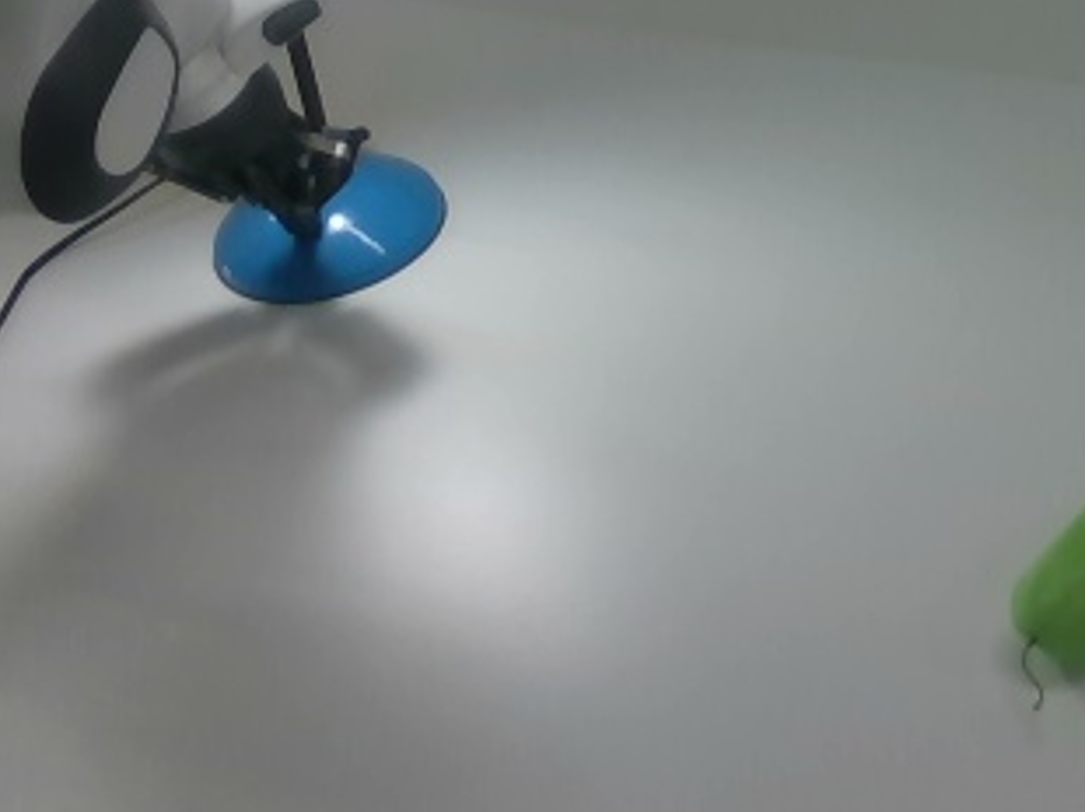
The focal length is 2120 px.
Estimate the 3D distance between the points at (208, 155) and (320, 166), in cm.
7.5
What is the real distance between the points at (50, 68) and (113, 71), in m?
0.027
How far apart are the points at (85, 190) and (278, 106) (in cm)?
19.0
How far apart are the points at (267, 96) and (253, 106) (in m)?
0.013
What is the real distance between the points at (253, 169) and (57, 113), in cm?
23.3
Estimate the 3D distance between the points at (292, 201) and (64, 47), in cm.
28.2
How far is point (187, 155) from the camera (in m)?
1.112
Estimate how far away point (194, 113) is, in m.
1.070
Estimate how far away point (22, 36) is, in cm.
93.0
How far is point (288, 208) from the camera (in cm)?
121.8
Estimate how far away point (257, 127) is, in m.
1.120
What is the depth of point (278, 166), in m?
1.171
